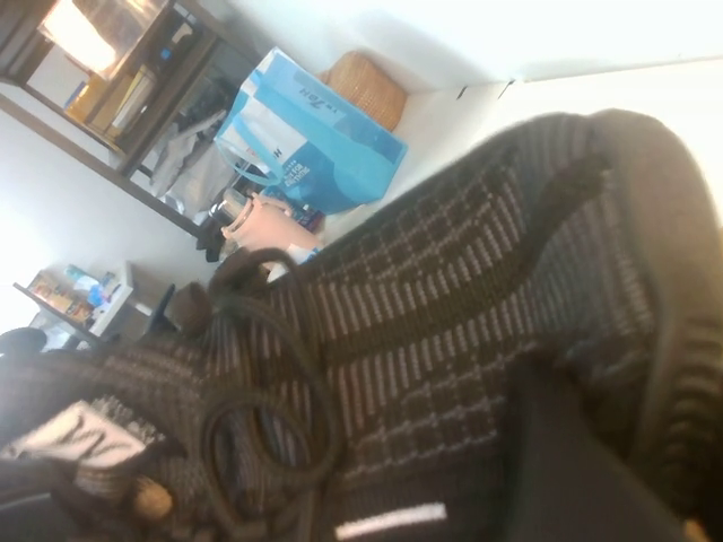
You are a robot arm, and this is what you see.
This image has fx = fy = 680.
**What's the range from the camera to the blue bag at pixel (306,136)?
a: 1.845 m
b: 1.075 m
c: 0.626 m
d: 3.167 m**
b

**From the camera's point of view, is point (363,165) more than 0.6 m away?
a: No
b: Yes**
b

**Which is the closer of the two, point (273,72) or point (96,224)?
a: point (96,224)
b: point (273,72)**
b

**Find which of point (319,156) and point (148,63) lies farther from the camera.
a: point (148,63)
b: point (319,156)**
a

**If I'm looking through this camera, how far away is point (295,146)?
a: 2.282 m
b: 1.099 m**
b

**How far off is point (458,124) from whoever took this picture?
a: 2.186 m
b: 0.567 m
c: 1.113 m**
c

